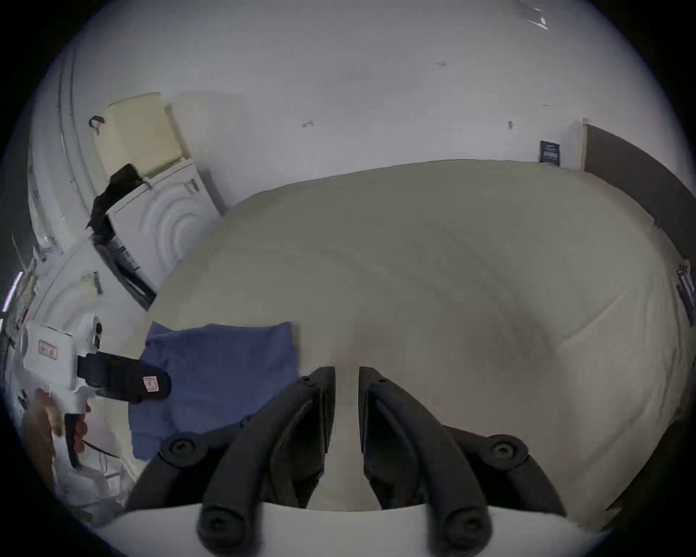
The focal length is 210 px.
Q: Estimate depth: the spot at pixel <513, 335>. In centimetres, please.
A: 18.1
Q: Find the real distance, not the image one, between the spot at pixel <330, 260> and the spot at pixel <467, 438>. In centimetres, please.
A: 32.5
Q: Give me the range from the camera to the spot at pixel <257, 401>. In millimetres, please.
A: 195
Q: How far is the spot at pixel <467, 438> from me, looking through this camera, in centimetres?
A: 4.9
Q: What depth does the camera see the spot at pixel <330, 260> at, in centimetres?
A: 35.4
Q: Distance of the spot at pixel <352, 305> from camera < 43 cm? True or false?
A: True.
